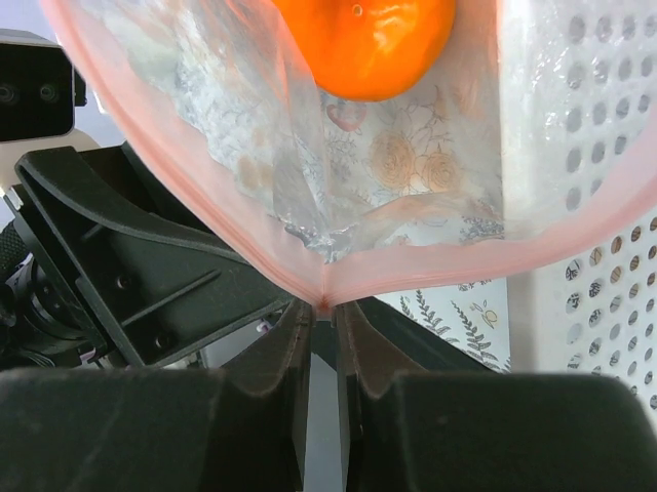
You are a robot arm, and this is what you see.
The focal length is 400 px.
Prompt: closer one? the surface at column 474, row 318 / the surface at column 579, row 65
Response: The surface at column 579, row 65.

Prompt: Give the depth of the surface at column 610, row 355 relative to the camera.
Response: 5.8 inches.

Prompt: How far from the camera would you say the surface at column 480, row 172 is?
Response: 8.6 inches.

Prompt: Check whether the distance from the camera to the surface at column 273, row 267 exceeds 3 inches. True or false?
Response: True.

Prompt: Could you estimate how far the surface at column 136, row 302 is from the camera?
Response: 6.6 inches.

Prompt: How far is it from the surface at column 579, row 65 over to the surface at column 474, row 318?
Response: 6.8 inches.

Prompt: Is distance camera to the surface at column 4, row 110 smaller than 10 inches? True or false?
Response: True.

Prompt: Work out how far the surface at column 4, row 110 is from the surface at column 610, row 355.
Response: 10.4 inches.

